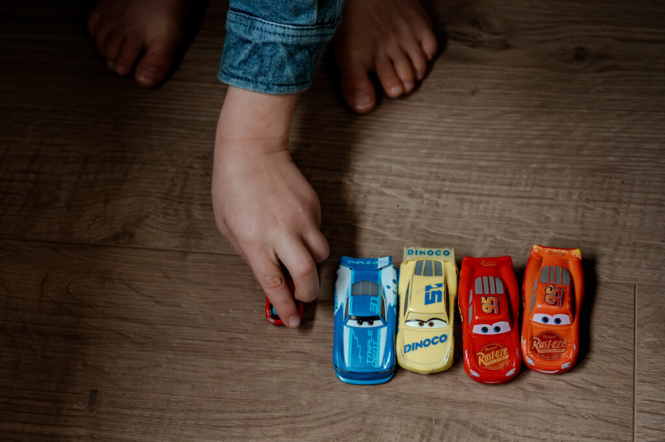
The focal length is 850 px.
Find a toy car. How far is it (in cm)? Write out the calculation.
Position in the image: (426, 309)
Edge pixels: (424, 372), (430, 248)
Apparent span = sqrt((430 - 424)^2 + (372 - 248)^2) = 124 px
Actual span: about 7.9 cm
Depth = focal length * actual span / apparent span = 850 * 7.9 / 124 = 54.2 cm
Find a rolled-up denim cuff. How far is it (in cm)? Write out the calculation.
Position in the image: (271, 54)
Edge pixels: (222, 55), (319, 52)
Apparent span = sqrt((319 - 222)^2 + (55 - 52)^2) = 97 px
Actual span: about 6.0 cm
Depth = focal length * actual span / apparent span = 850 * 6.0 / 97 = 52.6 cm
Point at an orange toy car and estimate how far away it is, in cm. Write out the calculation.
Position in the image: (551, 309)
Edge pixels: (549, 371), (555, 249)
Apparent span = sqrt((555 - 549)^2 + (371 - 249)^2) = 122 px
Actual span: about 7.8 cm
Depth = focal length * actual span / apparent span = 850 * 7.8 / 122 = 54.3 cm
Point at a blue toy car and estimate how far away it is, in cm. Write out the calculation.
Position in the image: (365, 320)
Edge pixels: (363, 383), (367, 257)
Apparent span = sqrt((367 - 363)^2 + (383 - 257)^2) = 126 px
Actual span: about 8.1 cm
Depth = focal length * actual span / apparent span = 850 * 8.1 / 126 = 54.6 cm
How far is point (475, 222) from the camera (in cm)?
59.8
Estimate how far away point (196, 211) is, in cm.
61.3
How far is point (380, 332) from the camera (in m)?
0.55
